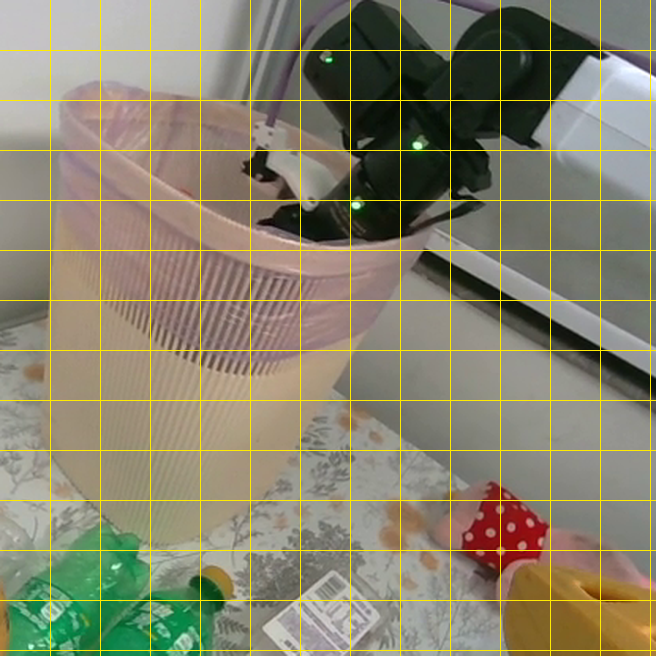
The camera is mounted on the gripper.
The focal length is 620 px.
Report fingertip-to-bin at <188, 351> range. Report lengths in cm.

Approximately 31.2 centimeters

